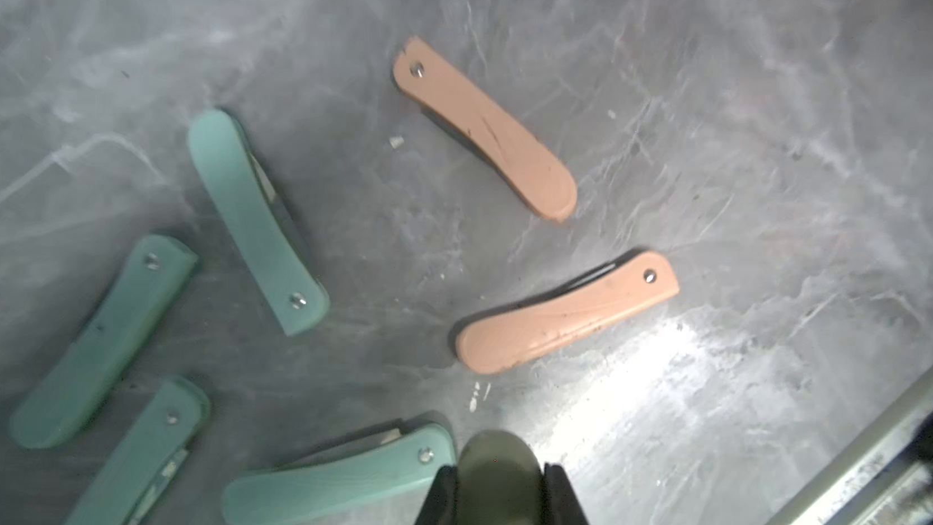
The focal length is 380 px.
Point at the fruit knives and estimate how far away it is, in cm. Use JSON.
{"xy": [488, 126], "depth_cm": 16.3}
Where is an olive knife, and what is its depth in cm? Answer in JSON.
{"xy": [498, 520], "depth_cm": 8.2}
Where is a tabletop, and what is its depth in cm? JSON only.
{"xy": [744, 109], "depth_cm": 17.5}
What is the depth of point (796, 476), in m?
0.166
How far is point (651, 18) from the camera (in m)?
0.176
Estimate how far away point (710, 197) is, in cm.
17.2
